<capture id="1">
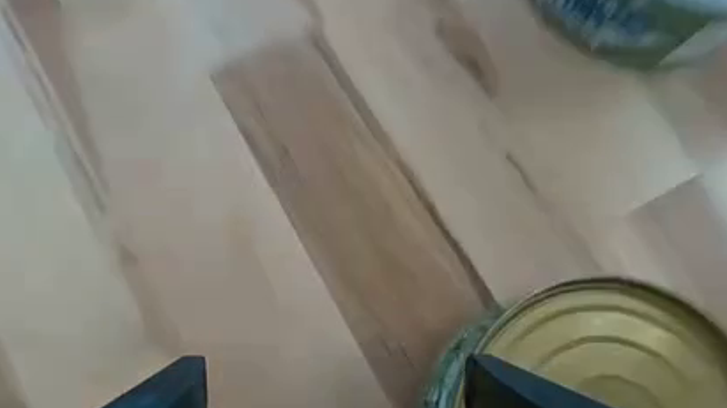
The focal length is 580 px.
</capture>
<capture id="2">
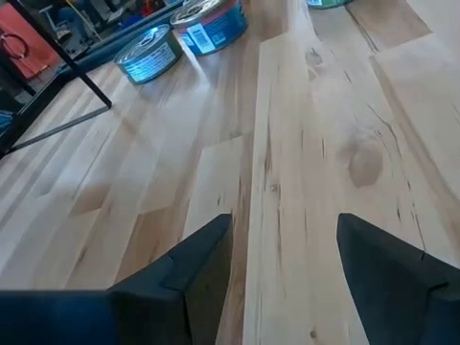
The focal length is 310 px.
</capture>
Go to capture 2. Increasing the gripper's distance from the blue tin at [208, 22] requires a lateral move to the right.
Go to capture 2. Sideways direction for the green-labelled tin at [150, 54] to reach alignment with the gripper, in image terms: right.
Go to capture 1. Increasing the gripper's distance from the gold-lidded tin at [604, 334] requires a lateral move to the left.
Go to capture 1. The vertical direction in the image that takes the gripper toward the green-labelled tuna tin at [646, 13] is up.
